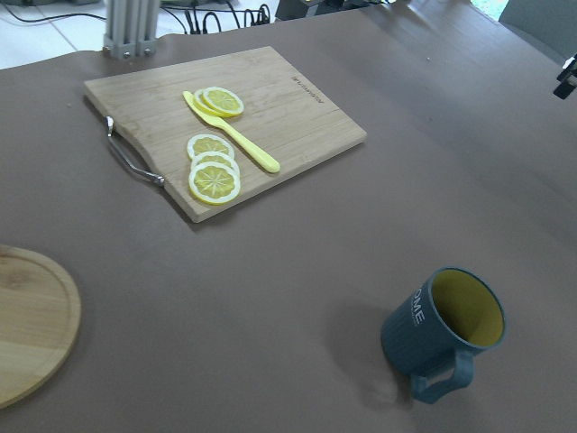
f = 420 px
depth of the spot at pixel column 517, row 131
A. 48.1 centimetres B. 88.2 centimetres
B
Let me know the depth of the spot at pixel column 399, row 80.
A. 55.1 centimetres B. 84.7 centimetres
B
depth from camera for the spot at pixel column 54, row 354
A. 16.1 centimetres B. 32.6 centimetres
B
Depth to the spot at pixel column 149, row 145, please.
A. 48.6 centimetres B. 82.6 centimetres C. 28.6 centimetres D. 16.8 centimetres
A
